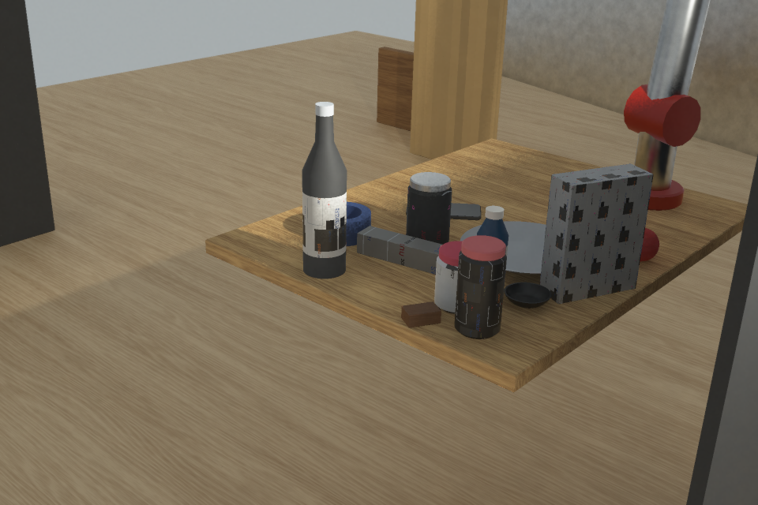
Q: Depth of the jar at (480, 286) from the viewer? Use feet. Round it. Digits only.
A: 4
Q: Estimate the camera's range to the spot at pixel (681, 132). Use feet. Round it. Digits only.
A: 6
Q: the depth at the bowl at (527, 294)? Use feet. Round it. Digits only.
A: 5
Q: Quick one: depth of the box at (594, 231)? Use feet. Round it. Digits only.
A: 5
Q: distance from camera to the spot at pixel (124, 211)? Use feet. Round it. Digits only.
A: 13
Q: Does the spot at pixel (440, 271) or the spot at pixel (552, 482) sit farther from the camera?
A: spot at pixel (552, 482)
